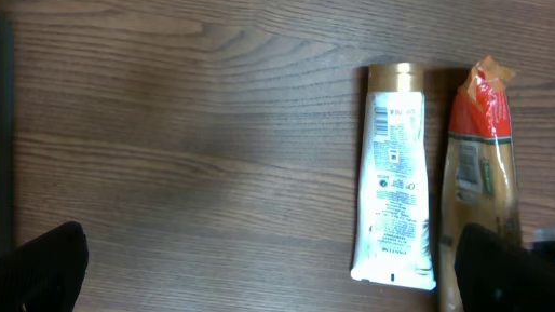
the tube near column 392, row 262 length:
20.4 centimetres.
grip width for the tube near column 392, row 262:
5.8 centimetres.
